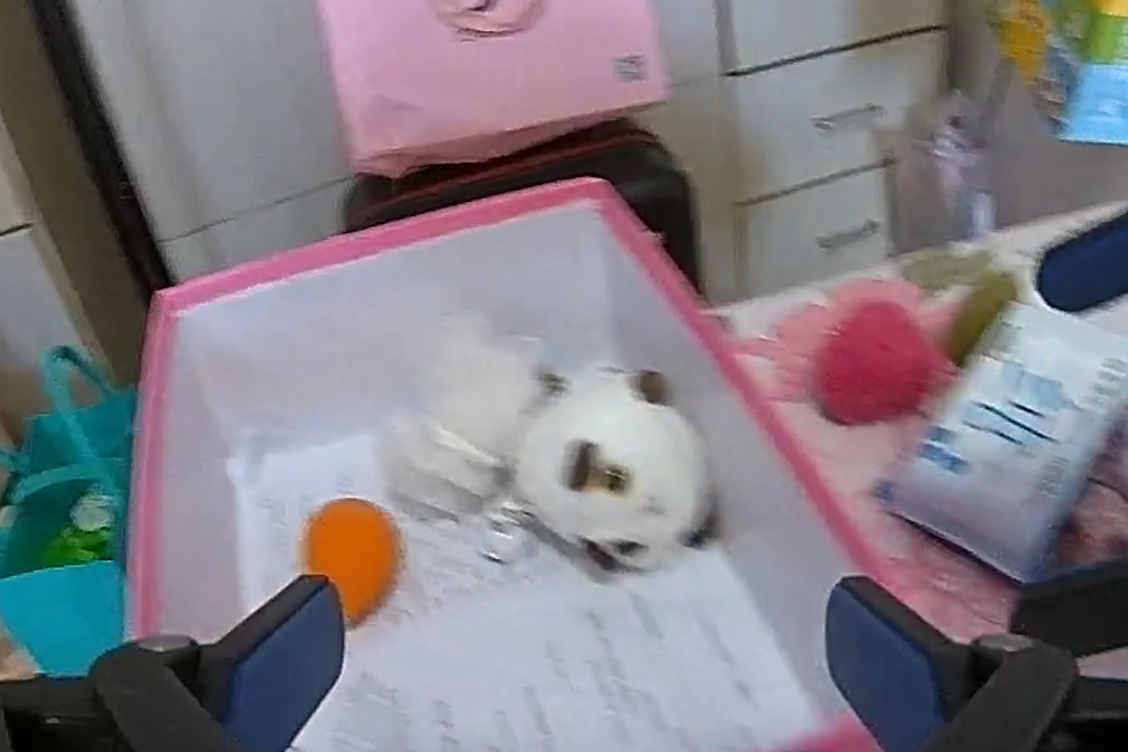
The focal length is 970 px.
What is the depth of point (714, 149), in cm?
120.2
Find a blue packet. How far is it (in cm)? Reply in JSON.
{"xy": [1002, 463], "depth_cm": 36.6}
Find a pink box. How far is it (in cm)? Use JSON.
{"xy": [546, 675], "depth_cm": 35.1}
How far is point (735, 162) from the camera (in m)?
1.228
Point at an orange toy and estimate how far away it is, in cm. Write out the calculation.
Location: (351, 540)
Edge pixels: (319, 508), (388, 593)
Apparent span = sqrt((388 - 319)**2 + (593 - 508)**2) = 109 px
Real span ~ 4.4 cm
Distance = focal length * real span / apparent span = 970 * 4.4 / 109 = 39.2 cm
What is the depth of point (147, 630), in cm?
25.7
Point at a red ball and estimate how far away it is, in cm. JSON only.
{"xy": [878, 369], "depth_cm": 42.8}
